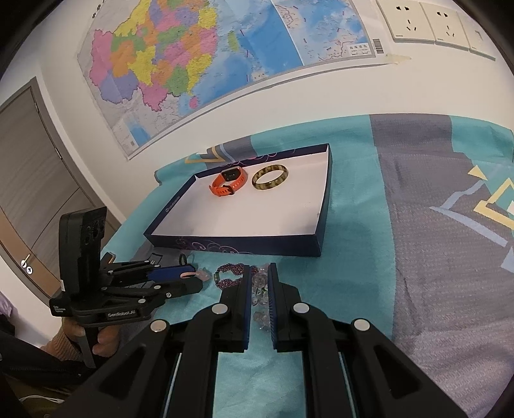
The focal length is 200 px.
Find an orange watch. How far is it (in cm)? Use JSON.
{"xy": [236, 176], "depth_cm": 36.4}
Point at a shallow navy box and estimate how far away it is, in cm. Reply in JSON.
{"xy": [282, 219], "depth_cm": 23.9}
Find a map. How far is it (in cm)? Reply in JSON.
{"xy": [143, 83], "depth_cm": 38.7}
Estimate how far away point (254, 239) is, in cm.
19.3
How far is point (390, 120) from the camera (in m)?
0.252
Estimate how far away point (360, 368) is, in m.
0.046
